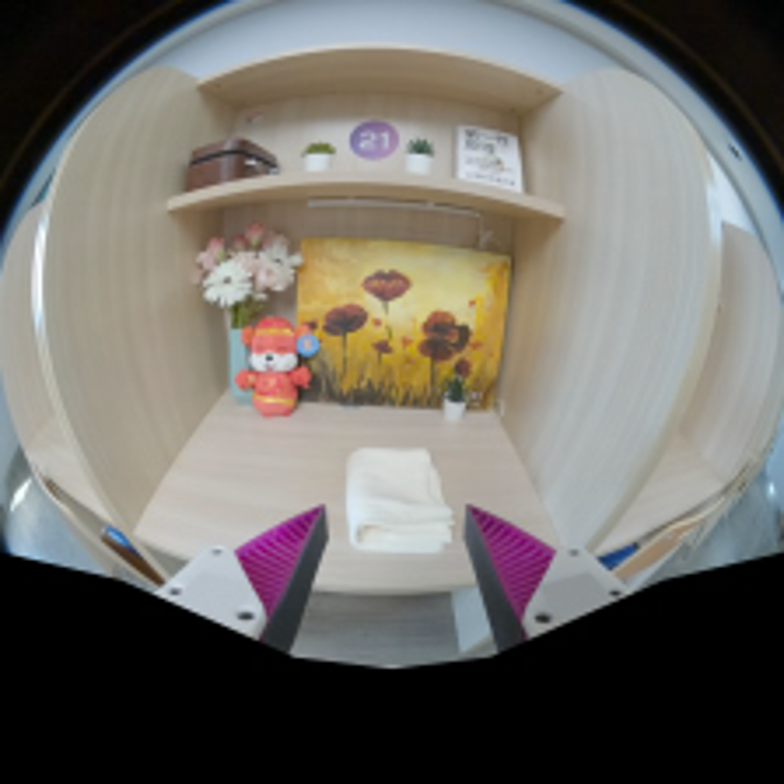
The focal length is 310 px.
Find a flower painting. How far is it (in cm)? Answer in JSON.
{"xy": [393, 323], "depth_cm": 68.6}
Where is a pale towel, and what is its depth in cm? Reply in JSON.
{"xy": [393, 495], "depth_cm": 43.9}
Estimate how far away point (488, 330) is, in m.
0.697
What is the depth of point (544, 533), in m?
0.431
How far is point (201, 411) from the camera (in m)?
0.635
